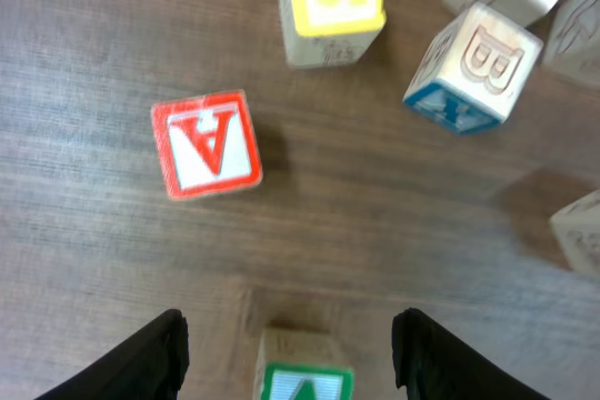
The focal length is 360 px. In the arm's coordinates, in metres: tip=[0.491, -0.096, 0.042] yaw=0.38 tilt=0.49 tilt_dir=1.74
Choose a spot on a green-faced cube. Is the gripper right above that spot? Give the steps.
Green-faced cube: at (303, 371)
Going straight down, the gripper lands at: (279, 287)
Error right in the picture ~ 0.006 m
Error up in the picture ~ -0.020 m
Picture right, in the arm's axes = (cos(yaw), sin(yaw)) = (cos(0.38), sin(0.38)) = (0.929, 0.371)
Picture up, in the arm's axes = (-sin(yaw), cos(yaw)) = (-0.371, 0.929)
Move = error right * picture right + error up * picture up = 0.006 * (0.929, 0.371) + (-0.020) * (-0.371, 0.929) = (0.013, -0.016) m
New position = tip + move = (0.491, -0.096) + (0.013, -0.016) = (0.504, -0.112) m
Length of the move = sqrt(0.013**2 + (-0.016)**2) = 0.021 m
Lined up (within 0.02 m)? 0.021 >= 0.02, so no
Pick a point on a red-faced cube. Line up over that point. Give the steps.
Red-faced cube: at (205, 138)
Going straight down, the gripper lands at: (279, 287)
Error right in the picture ~ -0.026 m
Error up in the picture ~ 0.053 m
Picture right, in the arm's axes = (cos(yaw), sin(yaw)) = (cos(0.38), sin(0.38)) = (0.929, 0.371)
Picture up, in the arm's axes = (-sin(yaw), cos(yaw)) = (-0.371, 0.929)
Move = error right * picture right + error up * picture up = -0.026 * (0.929, 0.371) + 0.053 * (-0.371, 0.929) = (-0.044, 0.040) m
New position = tip + move = (0.491, -0.096) + (-0.044, 0.040) = (0.447, -0.056) m
Length of the move = sqrt((-0.044)**2 + 0.040**2) = 0.059 m
Lined up already (within 0.02 m)? 0.059 >= 0.02, so no
